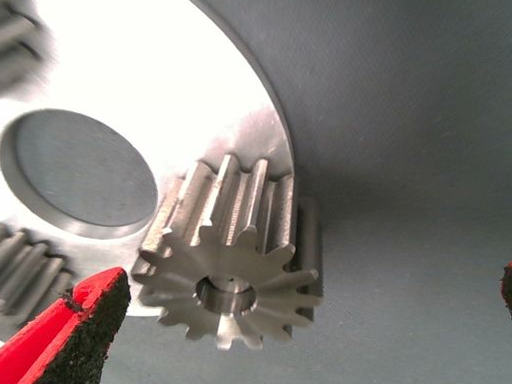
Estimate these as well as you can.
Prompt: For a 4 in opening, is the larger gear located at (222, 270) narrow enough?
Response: yep

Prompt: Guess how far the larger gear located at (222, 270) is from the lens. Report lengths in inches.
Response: about 3.7 in

